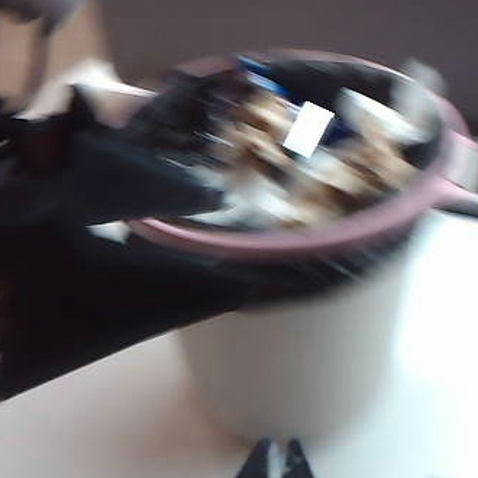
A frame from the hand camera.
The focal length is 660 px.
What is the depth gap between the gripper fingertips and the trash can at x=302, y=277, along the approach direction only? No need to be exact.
approximately 9 in
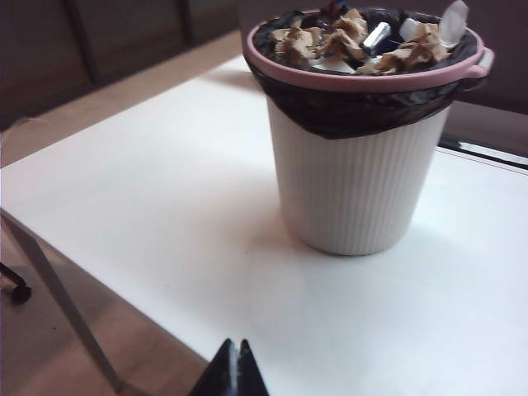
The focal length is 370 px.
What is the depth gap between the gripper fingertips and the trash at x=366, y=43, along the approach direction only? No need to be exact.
approximately 14 in
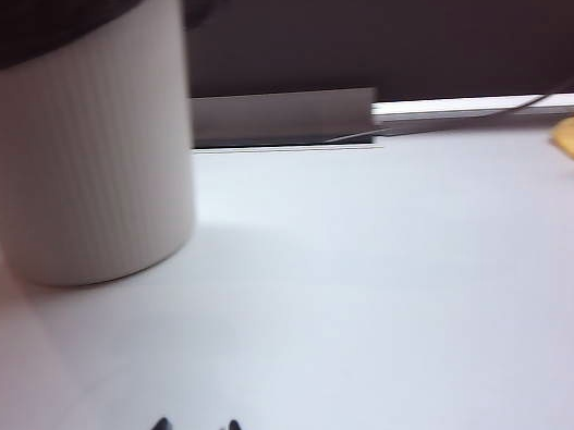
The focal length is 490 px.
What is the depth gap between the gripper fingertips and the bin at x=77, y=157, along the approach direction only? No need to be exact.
approximately 11 in
